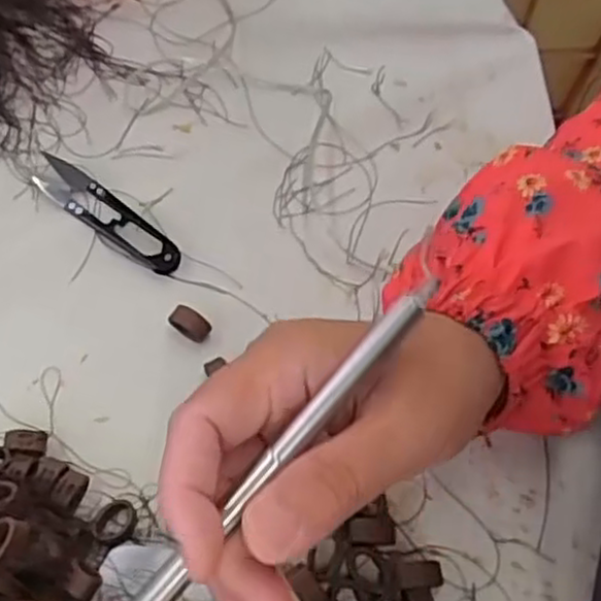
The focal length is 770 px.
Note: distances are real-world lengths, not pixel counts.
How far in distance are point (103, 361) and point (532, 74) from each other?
29.7 cm

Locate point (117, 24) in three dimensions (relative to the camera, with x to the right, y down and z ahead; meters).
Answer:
(-0.109, -0.165, 0.449)

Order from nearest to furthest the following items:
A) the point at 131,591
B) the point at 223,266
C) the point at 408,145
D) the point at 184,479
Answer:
1. the point at 184,479
2. the point at 131,591
3. the point at 223,266
4. the point at 408,145

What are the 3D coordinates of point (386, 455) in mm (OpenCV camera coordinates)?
(25, 45, 225)

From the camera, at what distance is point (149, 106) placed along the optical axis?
1.439 ft

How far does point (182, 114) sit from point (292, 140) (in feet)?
0.217

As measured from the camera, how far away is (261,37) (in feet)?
1.487

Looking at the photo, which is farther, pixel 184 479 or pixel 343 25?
pixel 343 25

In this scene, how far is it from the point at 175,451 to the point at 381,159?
25.8cm

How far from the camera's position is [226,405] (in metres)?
0.226

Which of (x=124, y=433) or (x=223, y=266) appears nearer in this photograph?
(x=124, y=433)

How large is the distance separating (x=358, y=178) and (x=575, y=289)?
6.43 inches

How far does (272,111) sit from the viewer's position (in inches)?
17.32

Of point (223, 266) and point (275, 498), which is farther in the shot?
point (223, 266)

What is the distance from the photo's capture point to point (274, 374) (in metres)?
0.231

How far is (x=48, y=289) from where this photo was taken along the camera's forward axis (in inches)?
15.28

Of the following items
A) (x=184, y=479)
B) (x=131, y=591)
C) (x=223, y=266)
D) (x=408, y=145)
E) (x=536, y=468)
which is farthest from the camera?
(x=408, y=145)

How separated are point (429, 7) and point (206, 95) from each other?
0.489 feet

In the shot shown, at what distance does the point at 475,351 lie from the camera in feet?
0.893

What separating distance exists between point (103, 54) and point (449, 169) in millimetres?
212

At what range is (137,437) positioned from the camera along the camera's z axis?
1.164ft

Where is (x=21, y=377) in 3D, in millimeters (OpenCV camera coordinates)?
(-136, 38, 364)

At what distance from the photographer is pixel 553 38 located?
41.74 inches
